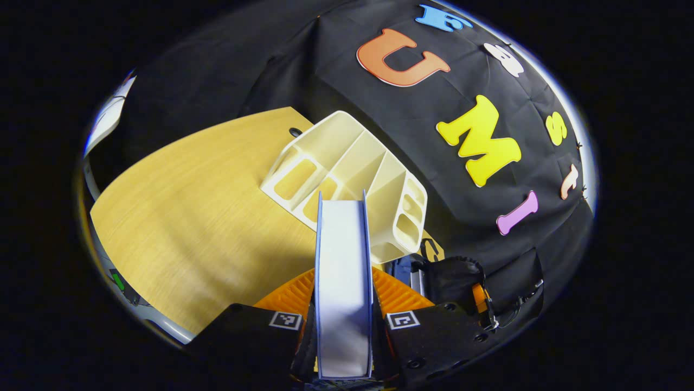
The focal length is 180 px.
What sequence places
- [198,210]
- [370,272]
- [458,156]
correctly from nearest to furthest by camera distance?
1. [370,272]
2. [198,210]
3. [458,156]

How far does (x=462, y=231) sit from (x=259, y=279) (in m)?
0.78

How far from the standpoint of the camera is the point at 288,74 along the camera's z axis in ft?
1.34

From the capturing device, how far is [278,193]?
324mm

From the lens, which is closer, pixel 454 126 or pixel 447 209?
pixel 454 126

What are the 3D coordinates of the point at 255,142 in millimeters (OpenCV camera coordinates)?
(-212, -147, 345)

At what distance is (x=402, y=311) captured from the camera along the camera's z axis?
6.6cm

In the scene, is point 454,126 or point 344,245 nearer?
point 344,245

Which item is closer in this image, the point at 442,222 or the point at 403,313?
the point at 403,313

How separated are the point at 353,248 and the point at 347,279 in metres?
0.03

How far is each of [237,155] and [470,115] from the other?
2.096ft

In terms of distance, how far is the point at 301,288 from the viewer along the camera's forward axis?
0.10 metres

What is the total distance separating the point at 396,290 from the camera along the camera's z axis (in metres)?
0.09

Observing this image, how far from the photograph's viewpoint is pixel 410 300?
0.08 m

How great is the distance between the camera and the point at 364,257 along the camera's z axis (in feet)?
0.36

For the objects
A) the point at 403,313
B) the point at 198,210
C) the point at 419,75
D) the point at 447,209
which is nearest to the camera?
the point at 403,313

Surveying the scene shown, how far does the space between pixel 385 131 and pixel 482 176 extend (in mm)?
393

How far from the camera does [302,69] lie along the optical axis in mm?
393

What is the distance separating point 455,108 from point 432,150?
0.18 metres

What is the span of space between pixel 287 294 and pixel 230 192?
25.5 centimetres

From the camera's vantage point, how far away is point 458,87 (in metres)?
0.32

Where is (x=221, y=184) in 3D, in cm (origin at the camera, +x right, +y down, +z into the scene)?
(-22.7, -2.8, 25.4)

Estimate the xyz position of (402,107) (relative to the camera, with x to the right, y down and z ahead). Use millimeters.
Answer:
(165, -300, 420)
